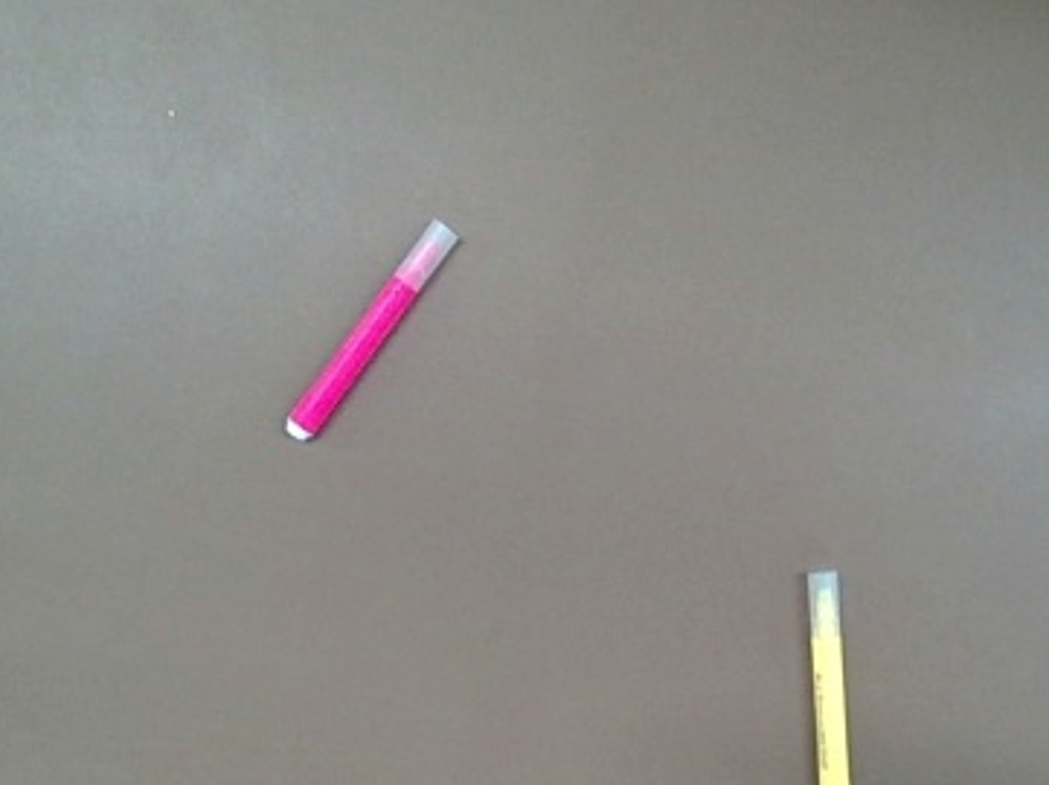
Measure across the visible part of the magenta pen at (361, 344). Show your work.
True span ≈ 13.5 cm
Edges: (292, 438), (448, 227)
Span in the image = √((448 - 292)² + (438 - 227)²) = 262 px
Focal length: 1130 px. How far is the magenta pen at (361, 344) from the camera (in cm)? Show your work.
Distance = focal length × true span / span in the image = 1130 × 13.5 / 262 = 58.2 cm
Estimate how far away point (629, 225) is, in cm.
58.0
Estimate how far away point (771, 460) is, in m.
0.598
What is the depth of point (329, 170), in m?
0.576
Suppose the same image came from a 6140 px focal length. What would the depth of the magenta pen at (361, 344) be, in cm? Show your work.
Distance = focal length × true span / span in the image = 6140 × 13.5 / 262 = 316.4 cm
